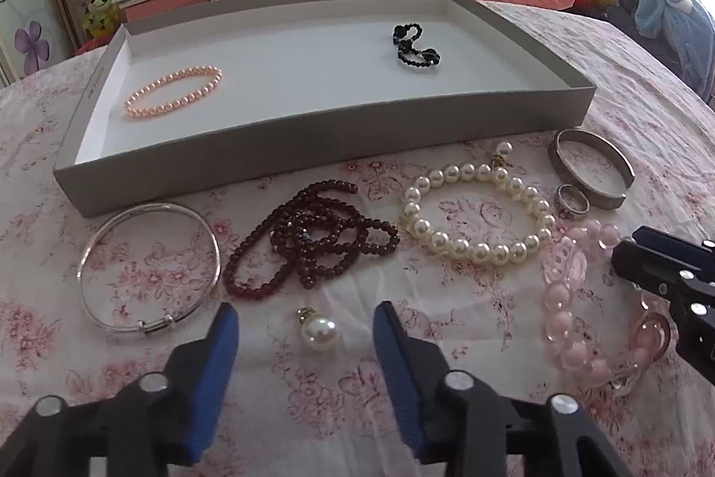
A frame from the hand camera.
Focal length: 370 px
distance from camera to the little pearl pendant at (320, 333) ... 12.7 centimeters.
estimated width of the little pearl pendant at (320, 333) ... 1.3 centimeters.
